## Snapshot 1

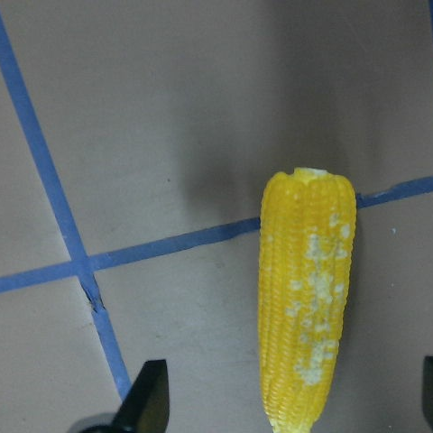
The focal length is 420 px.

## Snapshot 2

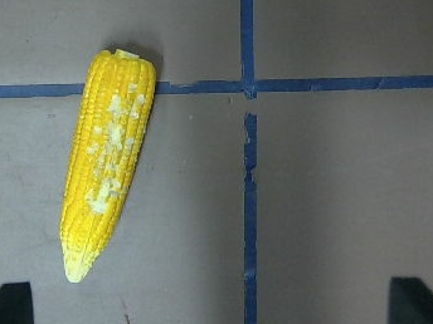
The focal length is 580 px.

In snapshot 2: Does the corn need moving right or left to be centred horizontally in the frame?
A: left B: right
B: right
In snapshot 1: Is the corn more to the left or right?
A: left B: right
B: right
